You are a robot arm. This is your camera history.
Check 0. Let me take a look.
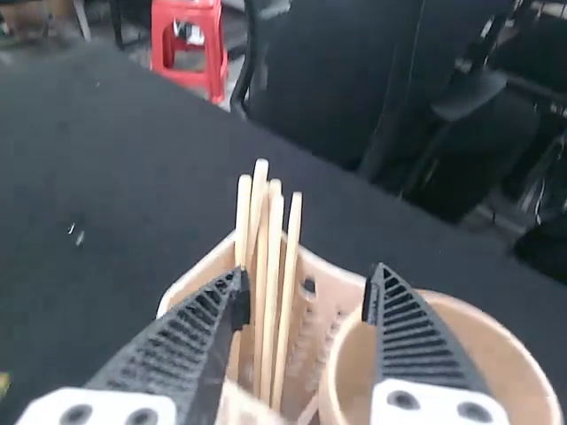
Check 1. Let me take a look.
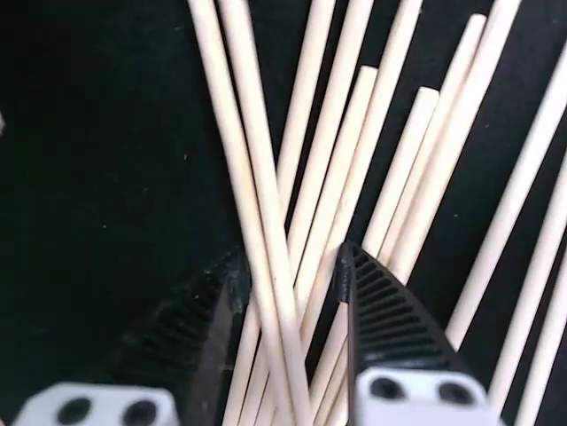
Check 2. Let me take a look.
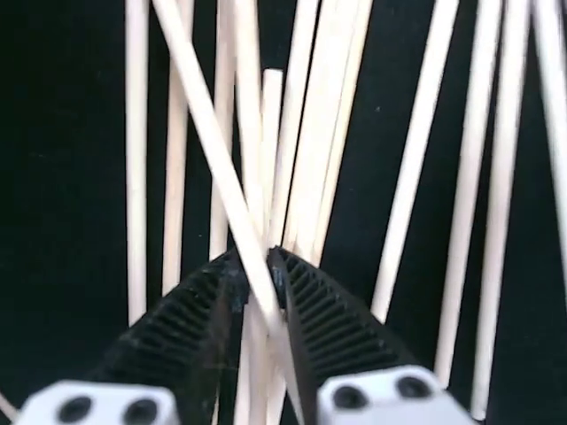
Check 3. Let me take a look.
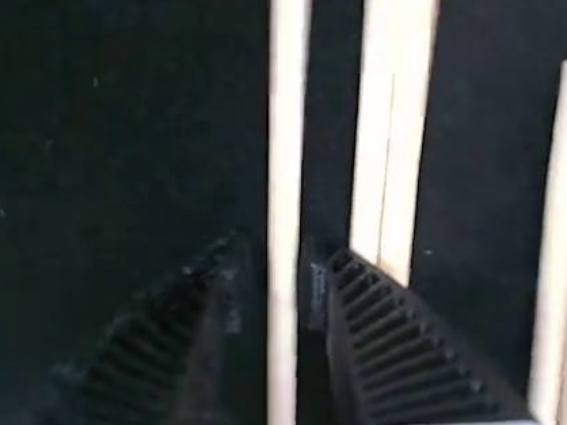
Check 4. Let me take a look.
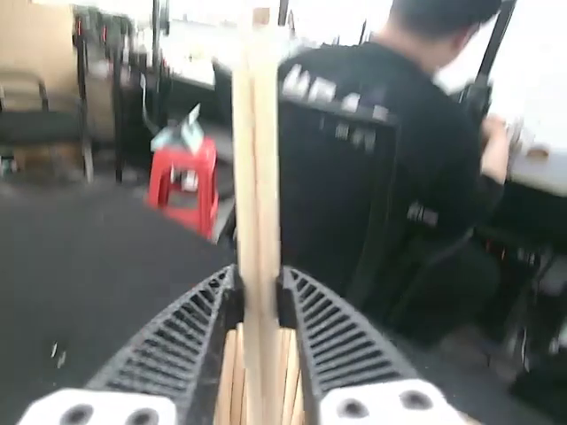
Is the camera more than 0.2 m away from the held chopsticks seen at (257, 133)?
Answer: no
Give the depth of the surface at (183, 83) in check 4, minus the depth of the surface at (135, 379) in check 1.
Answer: 1.411 m
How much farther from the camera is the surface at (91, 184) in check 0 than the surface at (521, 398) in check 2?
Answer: 0.246 m
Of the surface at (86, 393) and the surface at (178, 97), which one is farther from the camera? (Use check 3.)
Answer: the surface at (178, 97)
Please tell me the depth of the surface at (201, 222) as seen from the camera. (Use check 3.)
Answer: 0.130 m
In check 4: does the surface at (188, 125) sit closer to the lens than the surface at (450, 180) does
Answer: no
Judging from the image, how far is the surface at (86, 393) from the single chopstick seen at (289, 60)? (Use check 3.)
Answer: 0.067 m
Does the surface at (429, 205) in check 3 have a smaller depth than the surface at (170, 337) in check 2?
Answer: no
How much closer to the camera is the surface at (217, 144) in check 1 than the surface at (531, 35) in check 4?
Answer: 0.999 m
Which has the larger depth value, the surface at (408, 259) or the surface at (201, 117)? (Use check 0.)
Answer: the surface at (201, 117)
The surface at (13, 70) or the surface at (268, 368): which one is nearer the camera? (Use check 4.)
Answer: the surface at (268, 368)
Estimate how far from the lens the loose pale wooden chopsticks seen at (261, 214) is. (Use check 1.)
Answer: 0.120 m
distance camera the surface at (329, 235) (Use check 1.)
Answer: 0.125 m
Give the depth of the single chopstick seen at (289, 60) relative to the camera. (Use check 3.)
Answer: 0.116 m
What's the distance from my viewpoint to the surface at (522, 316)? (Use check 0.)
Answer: 0.347 m
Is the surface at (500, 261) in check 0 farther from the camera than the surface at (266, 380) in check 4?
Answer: yes
